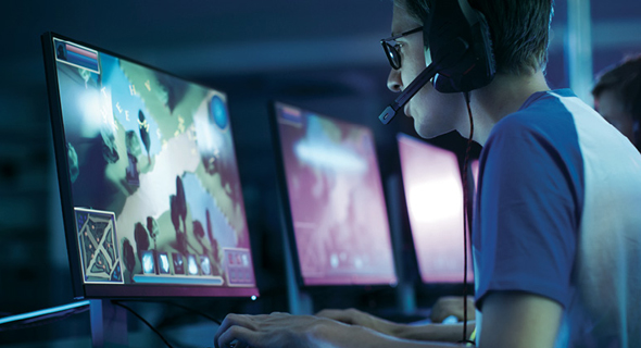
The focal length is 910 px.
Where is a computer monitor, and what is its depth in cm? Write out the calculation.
Position in the image: (145, 178)
Opposite edges: (77, 41), (201, 296)
Size in the image = √((201 - 77)² + (296 - 41)²) = 284 px
Real size ≈ 40.8 cm
Depth = focal length · real size / size in the image = 910 · 40.8 / 284 = 130.7 cm
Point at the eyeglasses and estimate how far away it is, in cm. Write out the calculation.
Position in the image: (393, 47)
Opposite edges: (388, 59), (419, 26)
Size in the image = √((419 - 388)² + (59 - 26)²) = 45 px
Real size ≈ 6.5 cm
Depth = focal length · real size / size in the image = 910 · 6.5 / 45 = 131.4 cm
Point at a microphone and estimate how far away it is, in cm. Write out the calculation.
Position in the image: (407, 94)
Opposite edges: (380, 121), (435, 66)
Size in the image = √((435 - 380)² + (121 - 66)²) = 78 px
Real size ≈ 10.5 cm
Depth = focal length · real size / size in the image = 910 · 10.5 / 78 = 122.5 cm
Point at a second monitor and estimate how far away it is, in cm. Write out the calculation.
Position in the image: (332, 200)
Opposite edges: (302, 109), (359, 283)
Size in the image = √((359 - 302)² + (283 - 109)²) = 183 px
Real size ≈ 36.3 cm
Depth = focal length · real size / size in the image = 910 · 36.3 / 183 = 180.5 cm
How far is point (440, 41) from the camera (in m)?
1.198
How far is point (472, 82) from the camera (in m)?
1.187
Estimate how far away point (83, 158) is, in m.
1.211
